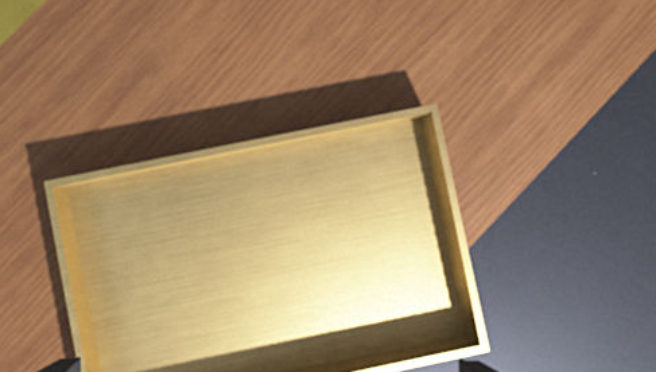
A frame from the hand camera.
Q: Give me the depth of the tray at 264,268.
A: From where the picture was taken, the tray at 264,268 is about 42.3cm away.
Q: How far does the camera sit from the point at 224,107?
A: In camera coordinates, the point at 224,107 has a depth of 42.3cm.
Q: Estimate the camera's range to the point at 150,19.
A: In camera coordinates, the point at 150,19 has a depth of 41.7cm.
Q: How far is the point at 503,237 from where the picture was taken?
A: The distance between the camera and the point at 503,237 comes out to 44.8cm.
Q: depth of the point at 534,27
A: The camera is separated from the point at 534,27 by 45.1cm.
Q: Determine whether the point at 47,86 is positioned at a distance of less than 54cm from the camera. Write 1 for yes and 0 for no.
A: 1
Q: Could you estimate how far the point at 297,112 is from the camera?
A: The distance between the lens and the point at 297,112 is 43.0cm.
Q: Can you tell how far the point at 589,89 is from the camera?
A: The range from the camera to the point at 589,89 is 45.6cm.
